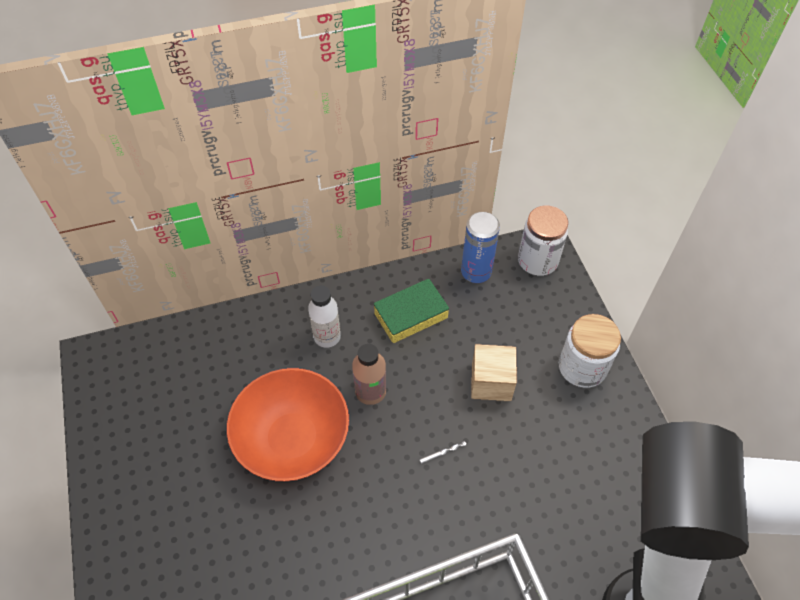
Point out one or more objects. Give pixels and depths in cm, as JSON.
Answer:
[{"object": "can", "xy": [480, 247], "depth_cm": 120.9}]

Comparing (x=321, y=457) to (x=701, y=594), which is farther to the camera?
(x=321, y=457)

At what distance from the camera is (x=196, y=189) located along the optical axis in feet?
4.77

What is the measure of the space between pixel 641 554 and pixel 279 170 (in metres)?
0.95

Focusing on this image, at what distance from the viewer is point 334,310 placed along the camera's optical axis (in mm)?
1160

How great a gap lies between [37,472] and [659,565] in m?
1.50

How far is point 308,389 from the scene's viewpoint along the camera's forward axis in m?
1.16

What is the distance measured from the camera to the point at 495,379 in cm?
112.7

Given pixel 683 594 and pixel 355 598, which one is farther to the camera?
pixel 355 598

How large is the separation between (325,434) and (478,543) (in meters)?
0.27

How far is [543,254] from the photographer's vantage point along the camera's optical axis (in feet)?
4.10

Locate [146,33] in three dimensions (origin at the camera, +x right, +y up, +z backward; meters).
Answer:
(-0.879, 0.924, -2.618)

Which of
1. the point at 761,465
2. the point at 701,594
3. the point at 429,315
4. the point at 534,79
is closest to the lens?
the point at 761,465

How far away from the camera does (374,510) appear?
3.548ft

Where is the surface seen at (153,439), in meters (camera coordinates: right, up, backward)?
(-0.372, -0.211, -1.140)

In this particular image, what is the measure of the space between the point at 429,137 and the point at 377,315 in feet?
1.50

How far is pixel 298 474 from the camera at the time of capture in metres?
1.08

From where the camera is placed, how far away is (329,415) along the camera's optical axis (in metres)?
1.14
